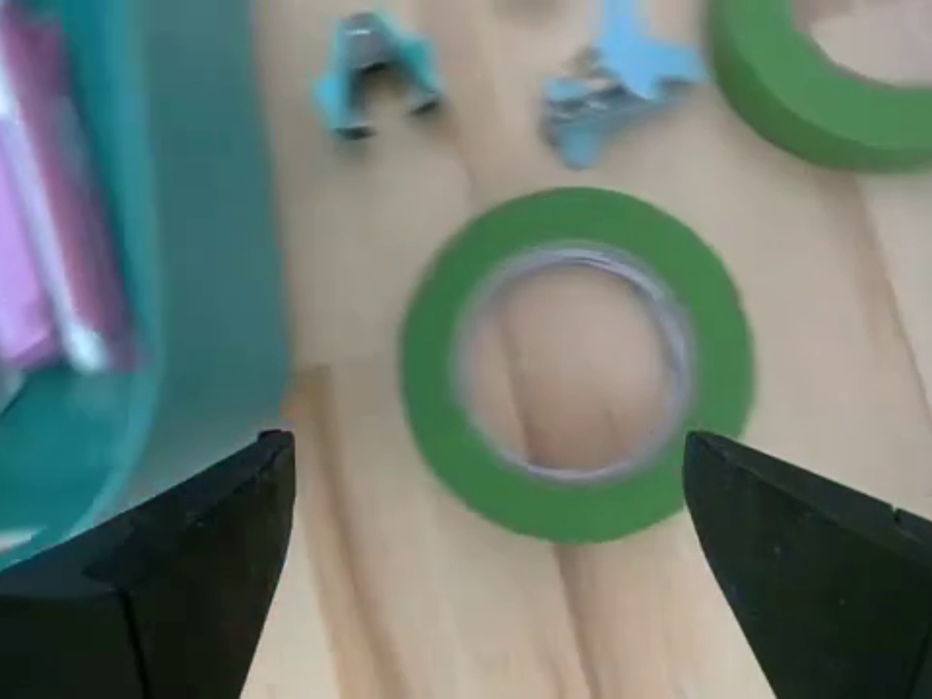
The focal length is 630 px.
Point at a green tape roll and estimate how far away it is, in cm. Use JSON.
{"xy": [562, 220], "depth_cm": 21.2}
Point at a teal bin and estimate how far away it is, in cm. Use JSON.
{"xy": [105, 437], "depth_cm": 25.3}
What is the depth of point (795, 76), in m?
0.20
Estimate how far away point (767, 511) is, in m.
0.08
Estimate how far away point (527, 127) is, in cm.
24.3
